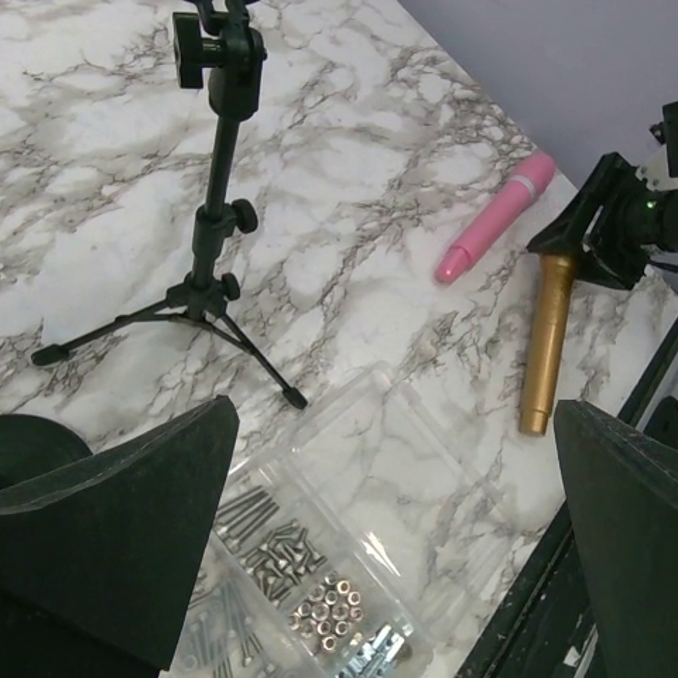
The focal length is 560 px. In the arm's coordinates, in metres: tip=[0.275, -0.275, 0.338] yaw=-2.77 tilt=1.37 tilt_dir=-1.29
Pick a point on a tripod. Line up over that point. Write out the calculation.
Tripod: pixel (235, 55)
Spot straight below the gripper: (242, 551)
Gap right in the picture ≈ -0.062 m
Gap up in the picture ≈ 0.160 m
Picture right, in the arm's axes = (cos(yaw), sin(yaw)) = (cos(-2.77), sin(-2.77)) = (-0.932, -0.363)
Picture up, in the arm's axes = (-sin(yaw), cos(yaw)) = (0.363, -0.932)
Move = gap right × picture right + gap up × picture up = -0.062 × (-0.932, -0.363) + 0.160 × (0.363, -0.932) = (0.116, -0.127) m
Target = tip + move = (0.275, -0.275) + (0.116, -0.127) = (0.391, -0.402) m
Length of the move = √(0.116² + (-0.127)²) = 0.172 m
Lined up already (within 0.02 m)? 0.172 ≥ 0.02, so no
